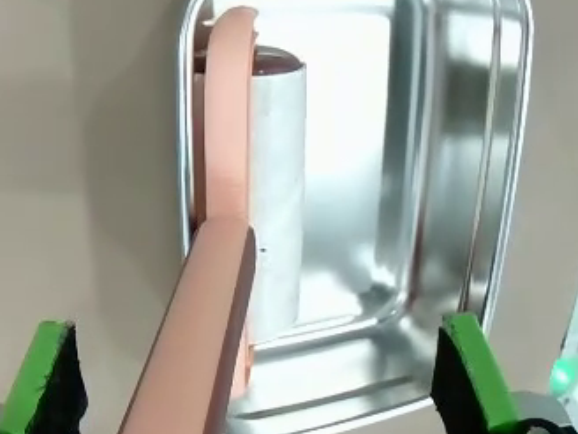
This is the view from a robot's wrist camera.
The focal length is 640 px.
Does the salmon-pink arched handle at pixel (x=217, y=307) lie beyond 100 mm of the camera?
Yes.
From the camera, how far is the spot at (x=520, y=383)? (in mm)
The camera is 383 mm from the spot at (x=520, y=383).
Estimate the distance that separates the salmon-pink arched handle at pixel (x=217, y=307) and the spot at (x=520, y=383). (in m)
I'd say 0.299 m.
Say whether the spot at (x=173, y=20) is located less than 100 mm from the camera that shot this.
No.
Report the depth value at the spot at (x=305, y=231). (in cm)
It's roughly 27.6 cm from the lens.
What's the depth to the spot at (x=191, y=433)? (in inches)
Approximately 4.5 in.
